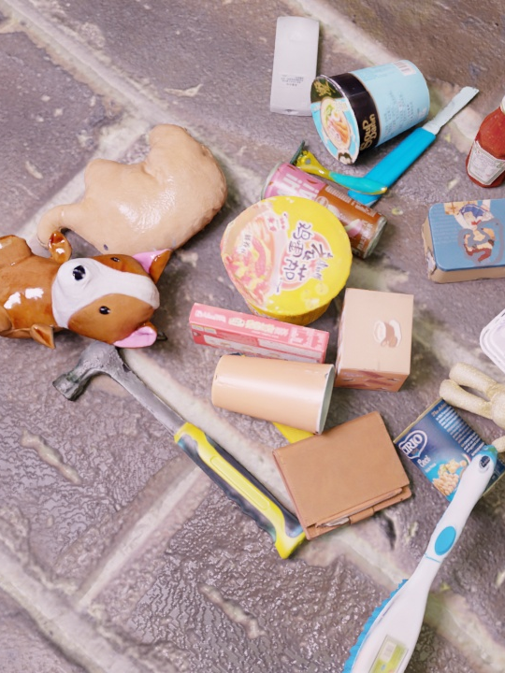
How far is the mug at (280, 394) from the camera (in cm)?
93.9
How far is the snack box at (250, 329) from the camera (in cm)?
96.7
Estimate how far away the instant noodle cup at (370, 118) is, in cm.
105.3
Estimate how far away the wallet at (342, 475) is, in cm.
94.9
